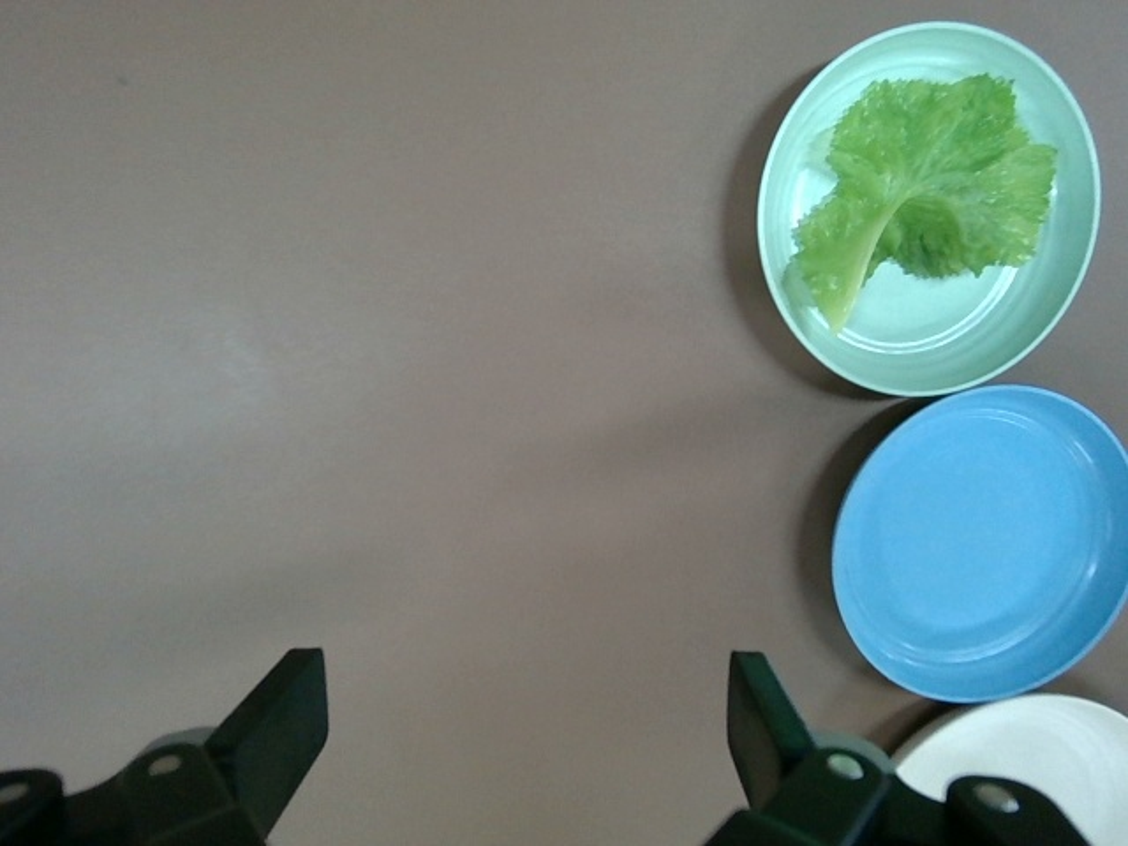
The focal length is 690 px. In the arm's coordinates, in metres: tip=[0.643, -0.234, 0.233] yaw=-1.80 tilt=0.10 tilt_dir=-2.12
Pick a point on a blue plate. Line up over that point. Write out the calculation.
Blue plate: pixel (989, 547)
Going straight down, the gripper lands at: (515, 489)
Offset right in the picture ≈ 0.297 m
Offset up in the picture ≈ -0.048 m
Picture right, in the arm's axes = (cos(yaw), sin(yaw)) = (cos(-1.80), sin(-1.80)) = (-0.227, -0.974)
Picture up, in the arm's axes = (-sin(yaw), cos(yaw)) = (0.974, -0.227)
Move = offset right × picture right + offset up × picture up = 0.297 × (-0.227, -0.974) + (-0.048) × (0.974, -0.227) = (-0.114, -0.278) m
Goal = tip + move = (0.643, -0.234) + (-0.114, -0.278) = (0.529, -0.512) m
Length of the move = √((-0.114)² + (-0.278)²) = 0.300 m
Lined up already (within 0.02 m)? 0.300 ≥ 0.02, so no
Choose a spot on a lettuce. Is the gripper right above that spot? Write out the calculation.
Lettuce: pixel (927, 175)
Going straight down, the gripper lands at: (515, 489)
Offset right in the picture ≈ 0.231 m
Offset up in the picture ≈ 0.172 m
Picture right, in the arm's axes = (cos(yaw), sin(yaw)) = (cos(-1.80), sin(-1.80)) = (-0.227, -0.974)
Picture up, in the arm's axes = (-sin(yaw), cos(yaw)) = (0.974, -0.227)
Move = offset right × picture right + offset up × picture up = 0.231 × (-0.227, -0.974) + 0.172 × (0.974, -0.227) = (0.115, -0.264) m
Goal = tip + move = (0.643, -0.234) + (0.115, -0.264) = (0.758, -0.498) m
Length of the move = √(0.115² + (-0.264)²) = 0.288 m
Lined up (within 0.02 m)? 0.288 ≥ 0.02, so no
